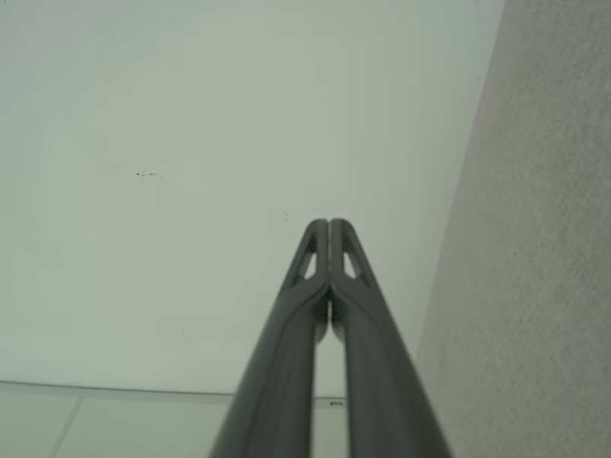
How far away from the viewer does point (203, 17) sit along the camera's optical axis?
1.695 ft

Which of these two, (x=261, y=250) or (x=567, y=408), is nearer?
(x=567, y=408)

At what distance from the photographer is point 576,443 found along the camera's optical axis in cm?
19.6

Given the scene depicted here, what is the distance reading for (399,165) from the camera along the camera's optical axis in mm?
621

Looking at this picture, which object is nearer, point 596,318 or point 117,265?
point 596,318

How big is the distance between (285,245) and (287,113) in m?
0.273

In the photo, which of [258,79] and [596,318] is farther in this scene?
[258,79]

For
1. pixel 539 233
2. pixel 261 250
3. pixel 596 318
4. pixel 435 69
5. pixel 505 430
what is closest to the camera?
pixel 596 318

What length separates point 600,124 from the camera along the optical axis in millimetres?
174

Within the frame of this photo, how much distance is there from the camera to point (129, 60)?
1.855 ft

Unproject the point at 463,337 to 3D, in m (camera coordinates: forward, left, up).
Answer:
(0.376, -0.160, -0.109)

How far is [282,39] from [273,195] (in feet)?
0.879

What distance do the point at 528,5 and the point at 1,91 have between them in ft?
2.467

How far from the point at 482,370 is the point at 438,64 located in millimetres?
409

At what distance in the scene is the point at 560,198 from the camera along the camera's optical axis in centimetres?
20.8

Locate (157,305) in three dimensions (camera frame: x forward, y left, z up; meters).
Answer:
(0.863, 0.329, -0.170)

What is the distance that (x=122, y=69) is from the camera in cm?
57.5

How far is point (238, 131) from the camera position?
618 millimetres

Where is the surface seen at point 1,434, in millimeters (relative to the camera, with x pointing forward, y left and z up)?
(805, 632, -429)

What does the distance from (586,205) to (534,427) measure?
5.95 inches

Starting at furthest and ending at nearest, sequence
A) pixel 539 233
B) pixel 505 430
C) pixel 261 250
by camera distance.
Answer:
pixel 261 250, pixel 505 430, pixel 539 233

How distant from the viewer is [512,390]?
0.266 metres

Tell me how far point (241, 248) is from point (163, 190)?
185mm
